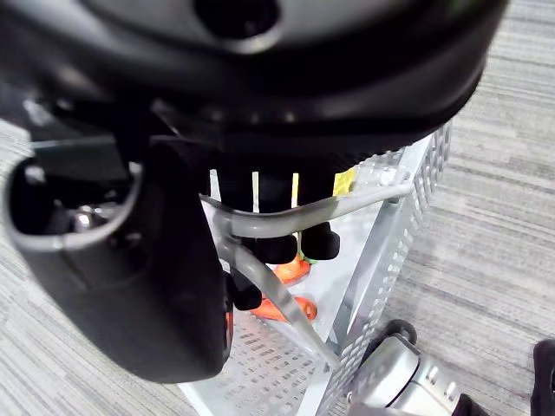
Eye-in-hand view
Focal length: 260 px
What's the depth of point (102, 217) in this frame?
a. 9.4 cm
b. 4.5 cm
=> b
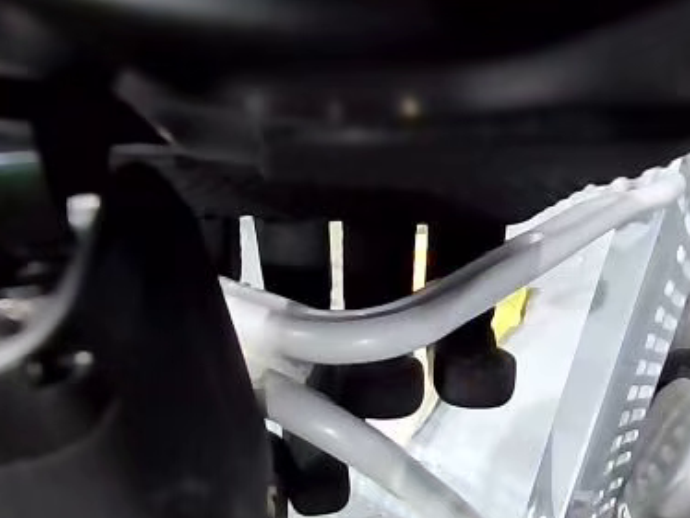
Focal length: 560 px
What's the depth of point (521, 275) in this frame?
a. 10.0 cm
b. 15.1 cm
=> a
